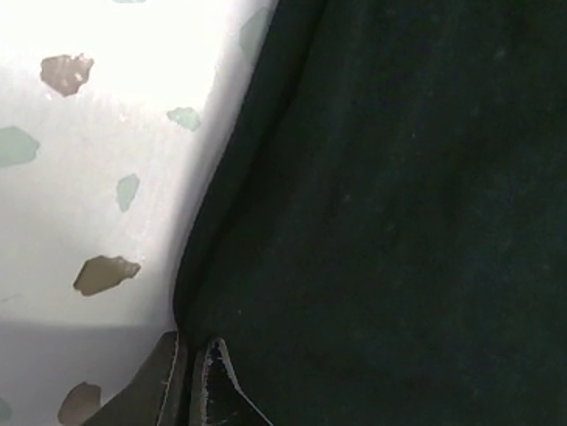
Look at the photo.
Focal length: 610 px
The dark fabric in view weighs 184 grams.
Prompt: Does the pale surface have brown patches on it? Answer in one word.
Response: Yes

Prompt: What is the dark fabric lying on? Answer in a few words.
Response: On a white speckled surface.

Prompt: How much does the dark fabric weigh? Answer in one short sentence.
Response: The dark fabric weighs 184 grams.

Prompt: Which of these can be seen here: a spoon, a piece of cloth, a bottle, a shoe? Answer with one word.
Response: Cloth

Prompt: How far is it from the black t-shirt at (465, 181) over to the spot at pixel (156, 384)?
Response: 126 mm

